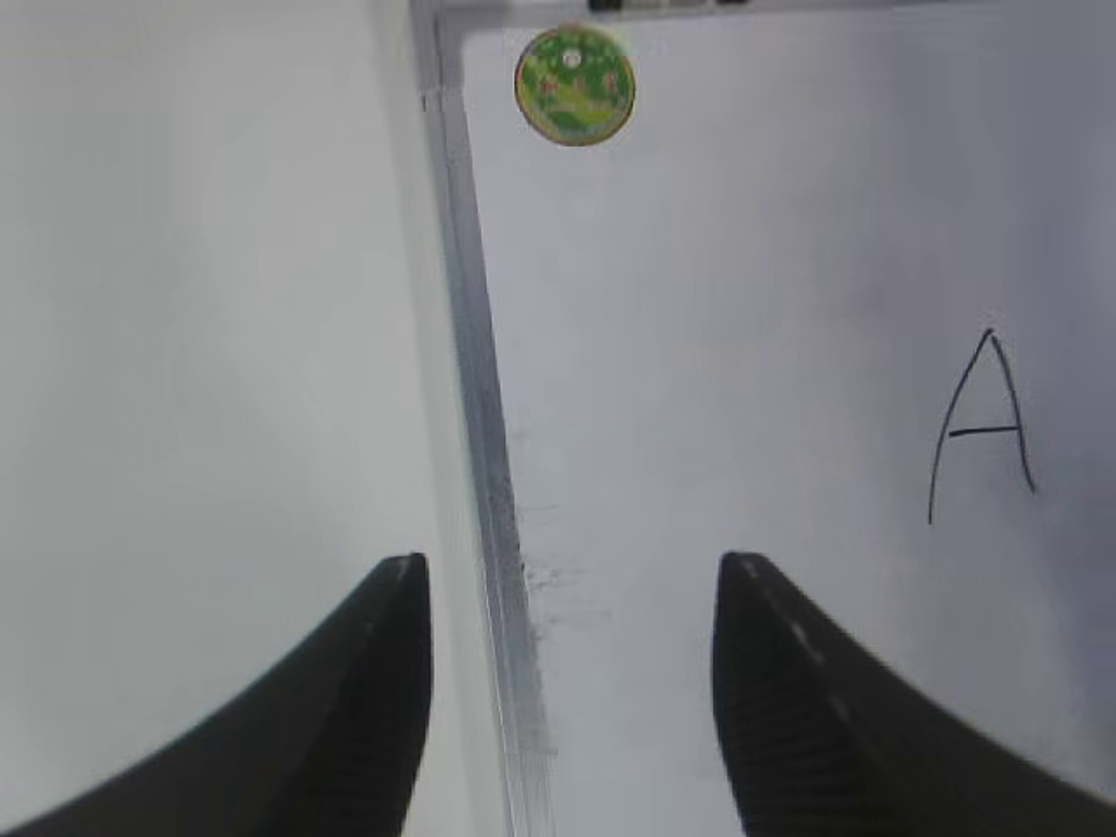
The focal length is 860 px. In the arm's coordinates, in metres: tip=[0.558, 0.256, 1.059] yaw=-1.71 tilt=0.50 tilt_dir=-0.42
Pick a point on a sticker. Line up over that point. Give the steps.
Sticker: at (576, 81)
Going straight down, the gripper lands at: (476, 535)
Error right in the picture ≈ 0.038 m
Error up in the picture ≈ 0.201 m
Picture right, in the arm's axes = (cos(yaw), sin(yaw)) = (cos(-1.71), sin(-1.71)) = (-0.139, -0.990)
Picture up, in the arm's axes = (-sin(yaw), cos(yaw)) = (0.990, -0.139)
Move = error right * picture right + error up * picture up = 0.038 * (-0.139, -0.990) + 0.201 * (0.990, -0.139) = (0.194, -0.066) m
Goal = tip + move = (0.558, 0.256) + (0.194, -0.066) = (0.752, 0.190) m
Length of the move = sqrt(0.194^2 + (-0.066)^2) = 0.205 m
Lined up to begin with (within 0.02 m)? 0.205 >= 0.02, so no
